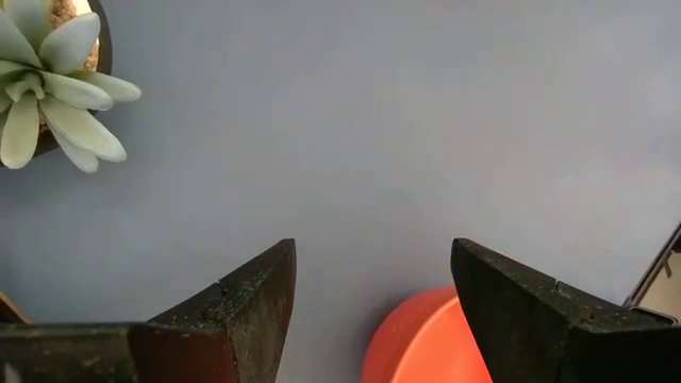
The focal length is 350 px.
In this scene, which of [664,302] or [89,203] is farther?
[664,302]

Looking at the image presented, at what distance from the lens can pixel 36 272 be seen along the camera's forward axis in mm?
178

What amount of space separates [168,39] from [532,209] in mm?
349

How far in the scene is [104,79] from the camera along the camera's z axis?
0.120m

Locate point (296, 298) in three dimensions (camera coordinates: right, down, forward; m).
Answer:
(-0.034, 0.073, 0.243)

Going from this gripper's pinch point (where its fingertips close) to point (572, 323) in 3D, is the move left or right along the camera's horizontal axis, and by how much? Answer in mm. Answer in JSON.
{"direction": "right", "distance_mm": 29}

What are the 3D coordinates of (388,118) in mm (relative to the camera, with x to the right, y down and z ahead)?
(35, -59, 268)

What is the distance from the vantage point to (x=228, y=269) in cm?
22.2

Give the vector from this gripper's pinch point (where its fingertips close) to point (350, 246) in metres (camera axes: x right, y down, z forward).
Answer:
(-0.005, 0.020, 0.151)

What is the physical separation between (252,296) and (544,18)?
1.328 ft

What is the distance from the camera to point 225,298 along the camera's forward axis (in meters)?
0.066

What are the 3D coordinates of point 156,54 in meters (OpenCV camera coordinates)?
(-0.107, -0.080, 0.196)

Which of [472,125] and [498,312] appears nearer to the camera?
[498,312]

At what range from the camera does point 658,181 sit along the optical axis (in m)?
0.466

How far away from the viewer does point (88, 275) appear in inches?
7.39

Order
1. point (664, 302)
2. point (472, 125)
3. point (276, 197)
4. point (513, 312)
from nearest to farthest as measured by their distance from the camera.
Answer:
point (513, 312)
point (276, 197)
point (472, 125)
point (664, 302)

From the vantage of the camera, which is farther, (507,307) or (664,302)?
(664,302)

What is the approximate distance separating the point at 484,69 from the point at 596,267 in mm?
285

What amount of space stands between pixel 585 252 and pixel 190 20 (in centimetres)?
45.5

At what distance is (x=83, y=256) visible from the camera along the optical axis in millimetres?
186

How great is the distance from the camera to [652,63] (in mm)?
445

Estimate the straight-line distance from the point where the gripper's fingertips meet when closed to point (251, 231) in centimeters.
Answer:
13.7

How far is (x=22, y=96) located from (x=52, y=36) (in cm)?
2.2

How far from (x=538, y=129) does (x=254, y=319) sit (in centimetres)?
36.6

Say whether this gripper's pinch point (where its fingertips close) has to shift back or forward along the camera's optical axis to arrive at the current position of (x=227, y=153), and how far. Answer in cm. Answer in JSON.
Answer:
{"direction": "forward", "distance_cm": 10.7}

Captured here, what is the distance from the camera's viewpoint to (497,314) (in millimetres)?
80

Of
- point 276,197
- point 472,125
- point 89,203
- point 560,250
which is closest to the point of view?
point 89,203
